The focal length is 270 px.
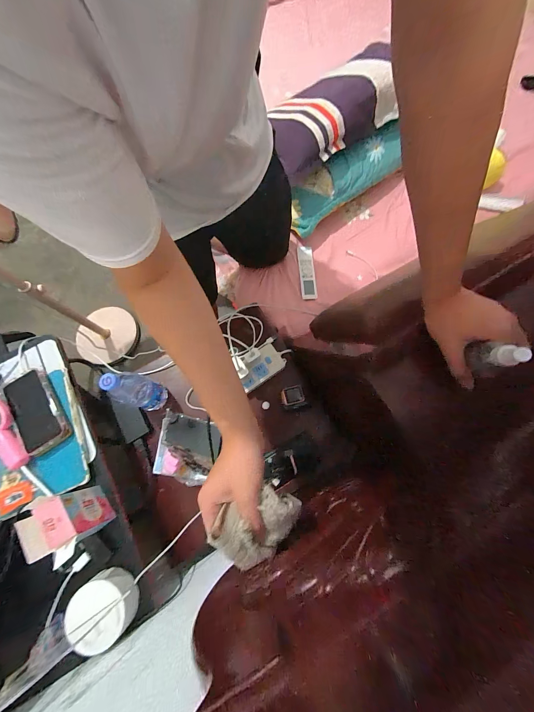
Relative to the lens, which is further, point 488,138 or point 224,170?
point 224,170

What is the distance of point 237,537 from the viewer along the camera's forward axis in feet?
0.941

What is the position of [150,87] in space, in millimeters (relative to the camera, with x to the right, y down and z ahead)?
(-86, -199, 199)

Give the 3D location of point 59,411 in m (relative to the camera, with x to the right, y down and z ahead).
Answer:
(-0.409, 0.110, 0.527)

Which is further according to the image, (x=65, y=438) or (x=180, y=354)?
(x=65, y=438)

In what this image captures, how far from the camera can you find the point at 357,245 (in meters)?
0.892

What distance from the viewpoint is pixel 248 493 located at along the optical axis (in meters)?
0.304

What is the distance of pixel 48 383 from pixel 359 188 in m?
0.999

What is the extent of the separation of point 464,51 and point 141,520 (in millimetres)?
790

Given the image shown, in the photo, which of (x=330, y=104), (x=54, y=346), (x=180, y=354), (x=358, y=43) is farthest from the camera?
(x=358, y=43)

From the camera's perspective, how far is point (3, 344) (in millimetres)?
733

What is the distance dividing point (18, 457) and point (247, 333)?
521mm

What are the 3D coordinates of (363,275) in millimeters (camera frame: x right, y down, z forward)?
(307, -255, 853)

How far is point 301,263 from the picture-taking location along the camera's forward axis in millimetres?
860

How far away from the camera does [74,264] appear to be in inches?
62.00

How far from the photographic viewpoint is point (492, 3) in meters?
0.184

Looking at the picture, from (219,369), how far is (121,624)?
42.5cm

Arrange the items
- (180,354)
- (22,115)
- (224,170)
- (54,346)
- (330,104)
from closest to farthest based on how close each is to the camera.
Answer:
(22,115) < (180,354) < (224,170) < (54,346) < (330,104)

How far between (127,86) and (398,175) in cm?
98.9

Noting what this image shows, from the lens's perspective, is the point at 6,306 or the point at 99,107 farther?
the point at 6,306

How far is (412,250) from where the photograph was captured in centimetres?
82.3

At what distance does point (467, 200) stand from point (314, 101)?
68.4 cm

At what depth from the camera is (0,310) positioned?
144.1cm
